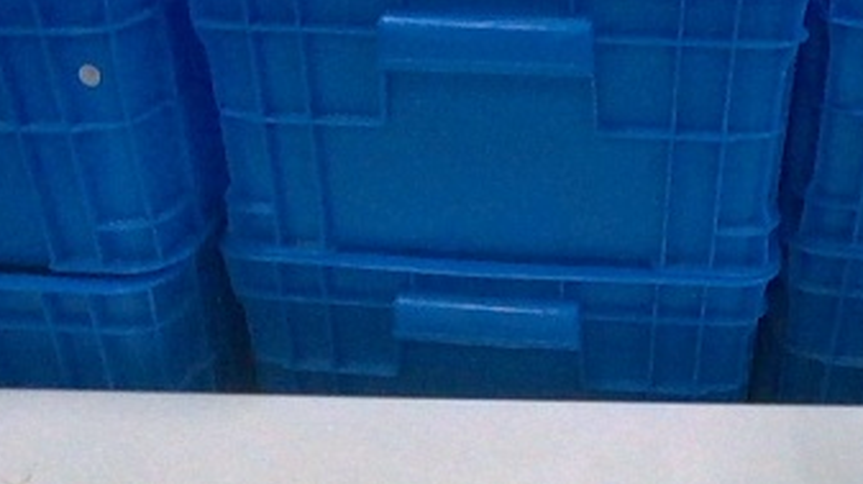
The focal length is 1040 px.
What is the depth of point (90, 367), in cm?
58.3
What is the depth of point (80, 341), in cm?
57.4
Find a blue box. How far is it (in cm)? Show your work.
Location: (587, 111)
Opposite edges: (209, 51), (792, 65)
Span in pixels = sqrt((792 - 209)^2 + (65 - 51)^2) = 583 px
Real span: about 29.7 cm
Depth = focal length * real span / span in pixels = 1040 * 29.7 / 583 = 53.0 cm
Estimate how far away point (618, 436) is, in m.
0.535
